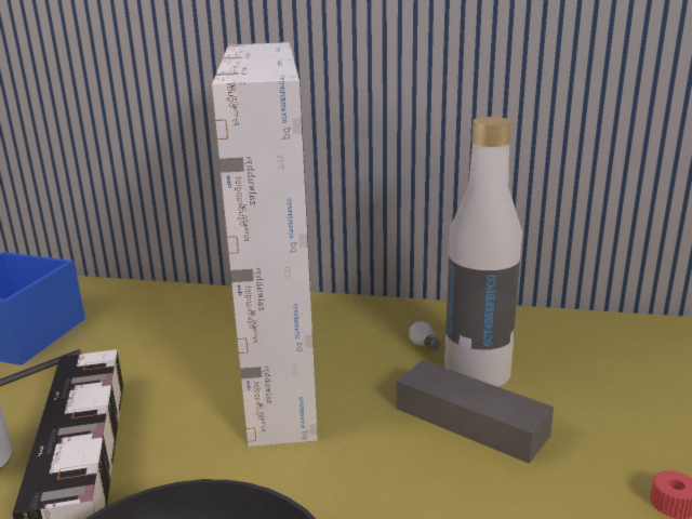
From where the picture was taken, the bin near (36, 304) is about 68.2 cm away.
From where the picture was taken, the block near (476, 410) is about 54.2 cm away.
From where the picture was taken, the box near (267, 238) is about 48.3 cm away.
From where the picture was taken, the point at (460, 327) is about 60.2 cm away.
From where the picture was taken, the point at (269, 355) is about 52.0 cm away.
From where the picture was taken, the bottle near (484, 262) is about 56.8 cm away.
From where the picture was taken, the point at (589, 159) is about 68.9 cm away.
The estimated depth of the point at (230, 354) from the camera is 68.2 cm.
